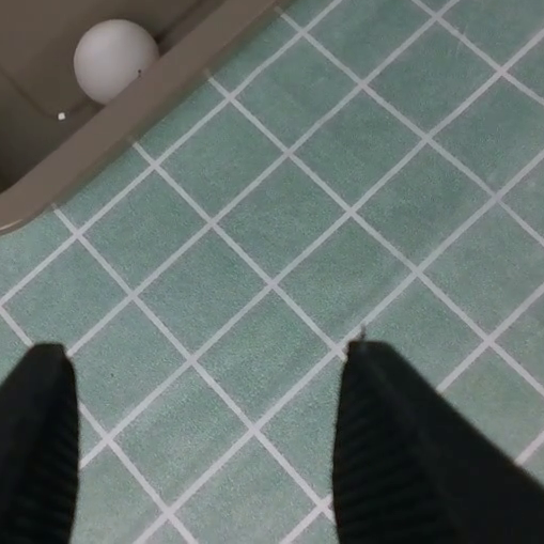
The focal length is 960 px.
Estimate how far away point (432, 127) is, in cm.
42.8
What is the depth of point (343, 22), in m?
0.452
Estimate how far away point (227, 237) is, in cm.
42.4
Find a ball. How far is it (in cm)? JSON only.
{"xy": [115, 50], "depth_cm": 42.2}
